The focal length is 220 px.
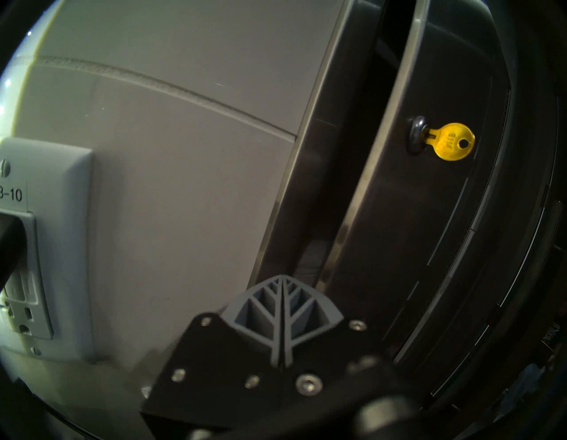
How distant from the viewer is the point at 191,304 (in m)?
0.117

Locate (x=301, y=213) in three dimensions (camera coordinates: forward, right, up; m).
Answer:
(0.127, 0.011, 0.004)

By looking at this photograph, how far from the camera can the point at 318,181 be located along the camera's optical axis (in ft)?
0.407

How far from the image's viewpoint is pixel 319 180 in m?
0.124

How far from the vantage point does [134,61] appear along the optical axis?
0.212 ft

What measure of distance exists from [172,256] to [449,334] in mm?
1347

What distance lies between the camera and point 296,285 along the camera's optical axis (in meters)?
0.112

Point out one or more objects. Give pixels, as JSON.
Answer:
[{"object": "key", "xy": [450, 142]}]

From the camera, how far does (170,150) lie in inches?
3.31

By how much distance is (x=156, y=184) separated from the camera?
0.086m

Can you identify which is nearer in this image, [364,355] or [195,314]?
[364,355]

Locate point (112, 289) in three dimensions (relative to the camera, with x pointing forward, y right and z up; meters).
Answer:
(0.092, -0.082, -0.033)

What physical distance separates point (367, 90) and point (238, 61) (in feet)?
0.250

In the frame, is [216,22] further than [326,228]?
No

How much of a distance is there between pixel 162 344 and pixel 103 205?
90 mm

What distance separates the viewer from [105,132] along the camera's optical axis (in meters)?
0.069

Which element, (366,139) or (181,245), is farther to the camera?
(366,139)

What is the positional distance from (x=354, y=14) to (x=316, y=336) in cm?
15.3
